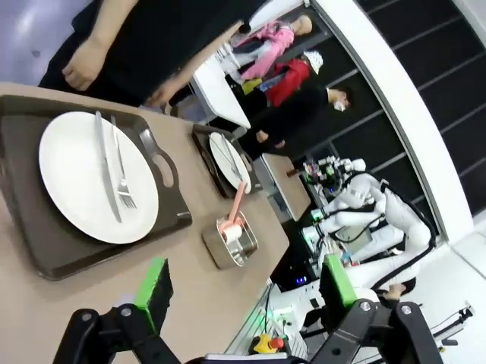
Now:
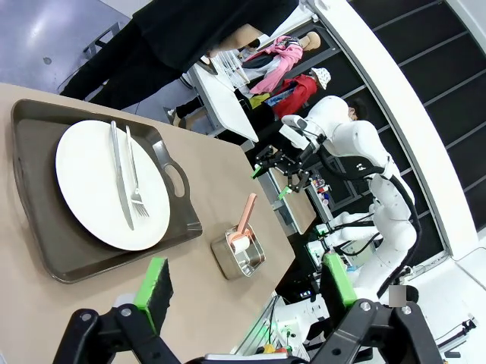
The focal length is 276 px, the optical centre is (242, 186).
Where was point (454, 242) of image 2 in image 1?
[450, 227]
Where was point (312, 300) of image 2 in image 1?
[307, 285]
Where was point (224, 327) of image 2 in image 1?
[217, 318]
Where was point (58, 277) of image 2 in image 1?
[45, 275]
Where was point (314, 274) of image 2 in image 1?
[310, 260]
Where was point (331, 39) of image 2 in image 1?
[323, 24]
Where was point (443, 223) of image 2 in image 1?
[439, 208]
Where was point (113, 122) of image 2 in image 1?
[98, 113]
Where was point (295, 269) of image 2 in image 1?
[290, 255]
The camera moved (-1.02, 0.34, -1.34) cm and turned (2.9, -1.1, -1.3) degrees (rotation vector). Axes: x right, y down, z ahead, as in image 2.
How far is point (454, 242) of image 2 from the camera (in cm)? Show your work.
Match in image 1: (450, 227)
Lens distortion: too large to triangulate
Estimated depth ≈ 317.9 cm
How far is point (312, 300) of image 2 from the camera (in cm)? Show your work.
Match in image 1: (307, 285)
Lens distortion: too large to triangulate
Estimated depth ≈ 103.1 cm
